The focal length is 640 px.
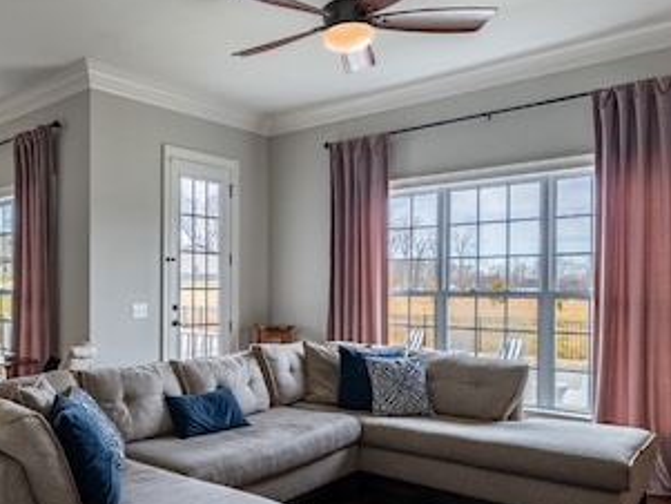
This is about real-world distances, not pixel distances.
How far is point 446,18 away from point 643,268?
219 centimetres

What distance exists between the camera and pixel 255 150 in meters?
6.38

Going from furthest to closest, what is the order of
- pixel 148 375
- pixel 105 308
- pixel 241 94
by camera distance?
1. pixel 241 94
2. pixel 105 308
3. pixel 148 375

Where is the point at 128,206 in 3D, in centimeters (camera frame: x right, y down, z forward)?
(-171, -37, 502)

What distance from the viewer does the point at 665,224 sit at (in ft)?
14.9

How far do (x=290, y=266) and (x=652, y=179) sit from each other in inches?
117

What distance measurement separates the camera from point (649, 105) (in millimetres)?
4683

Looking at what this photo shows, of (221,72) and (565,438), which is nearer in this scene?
(565,438)

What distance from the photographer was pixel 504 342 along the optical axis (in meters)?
5.19

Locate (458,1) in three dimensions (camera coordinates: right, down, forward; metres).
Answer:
(0.66, -1.45, 4.14)

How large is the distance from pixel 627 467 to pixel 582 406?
1.55 meters

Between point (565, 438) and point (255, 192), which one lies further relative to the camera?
point (255, 192)

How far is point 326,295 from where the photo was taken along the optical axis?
6.01 m

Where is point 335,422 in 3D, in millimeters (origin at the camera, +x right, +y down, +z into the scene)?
(-20, 1057, 3904)

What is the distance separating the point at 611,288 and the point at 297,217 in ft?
9.04

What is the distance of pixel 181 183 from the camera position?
5548mm

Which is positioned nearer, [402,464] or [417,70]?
[402,464]

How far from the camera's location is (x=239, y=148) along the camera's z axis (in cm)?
620

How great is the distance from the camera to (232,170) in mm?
6073

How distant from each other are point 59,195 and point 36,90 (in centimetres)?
93

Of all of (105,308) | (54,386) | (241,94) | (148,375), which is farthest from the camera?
(241,94)

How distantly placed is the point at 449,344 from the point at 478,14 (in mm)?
2760

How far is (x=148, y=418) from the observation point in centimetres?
333
